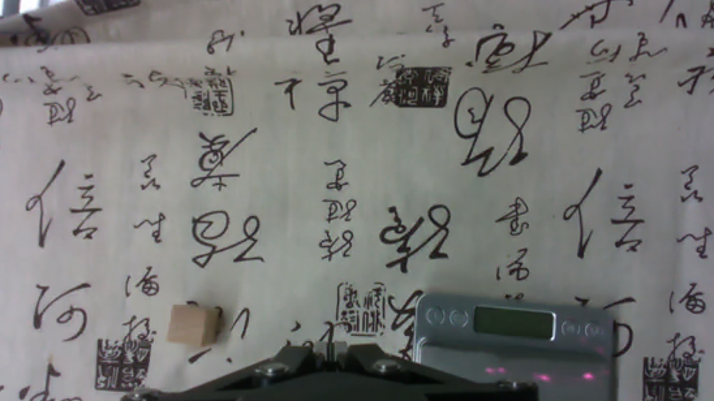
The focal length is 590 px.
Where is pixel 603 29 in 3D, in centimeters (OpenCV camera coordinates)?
(13.9, -9.7, 33.5)

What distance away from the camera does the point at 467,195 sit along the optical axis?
329mm

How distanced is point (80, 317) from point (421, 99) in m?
0.228

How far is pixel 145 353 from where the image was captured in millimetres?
328

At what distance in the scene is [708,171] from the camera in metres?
0.330

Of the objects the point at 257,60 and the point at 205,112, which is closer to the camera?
the point at 257,60

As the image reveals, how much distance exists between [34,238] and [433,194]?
0.749ft

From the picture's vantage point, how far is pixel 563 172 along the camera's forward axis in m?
0.330

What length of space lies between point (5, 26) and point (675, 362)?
1.318 feet

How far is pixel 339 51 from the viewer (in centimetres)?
29.9

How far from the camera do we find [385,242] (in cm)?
32.6

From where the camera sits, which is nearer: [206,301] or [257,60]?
[257,60]

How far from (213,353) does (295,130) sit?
133 mm

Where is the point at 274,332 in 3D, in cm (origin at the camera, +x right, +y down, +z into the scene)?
(-4.6, 7.3, 32.6)

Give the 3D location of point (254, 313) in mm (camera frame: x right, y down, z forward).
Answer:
(-57, 63, 327)

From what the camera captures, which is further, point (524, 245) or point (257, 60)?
point (524, 245)

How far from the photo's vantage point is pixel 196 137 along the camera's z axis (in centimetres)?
33.5

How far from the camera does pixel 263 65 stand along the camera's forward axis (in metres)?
0.303

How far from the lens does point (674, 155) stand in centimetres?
33.1

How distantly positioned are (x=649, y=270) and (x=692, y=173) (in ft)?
0.192
